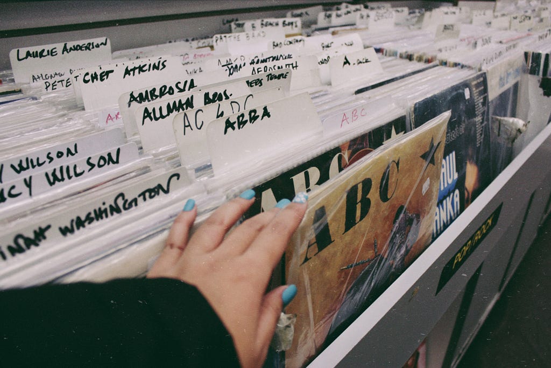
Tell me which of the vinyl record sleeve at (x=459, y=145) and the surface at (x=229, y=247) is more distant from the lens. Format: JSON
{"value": "vinyl record sleeve at (x=459, y=145)"}
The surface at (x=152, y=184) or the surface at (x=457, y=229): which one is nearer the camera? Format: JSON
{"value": "surface at (x=152, y=184)"}
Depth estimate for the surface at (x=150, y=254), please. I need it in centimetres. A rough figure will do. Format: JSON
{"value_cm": 27}
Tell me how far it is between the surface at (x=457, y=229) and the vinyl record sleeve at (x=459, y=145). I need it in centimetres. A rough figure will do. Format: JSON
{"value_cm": 15}
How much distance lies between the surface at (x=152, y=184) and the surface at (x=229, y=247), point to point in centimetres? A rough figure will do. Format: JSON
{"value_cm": 8}
